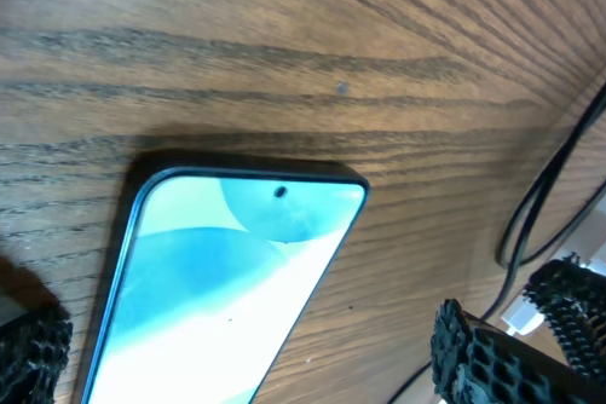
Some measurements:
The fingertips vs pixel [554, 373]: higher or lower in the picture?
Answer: Higher
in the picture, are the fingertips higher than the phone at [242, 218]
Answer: No
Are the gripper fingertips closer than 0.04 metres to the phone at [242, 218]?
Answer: Yes
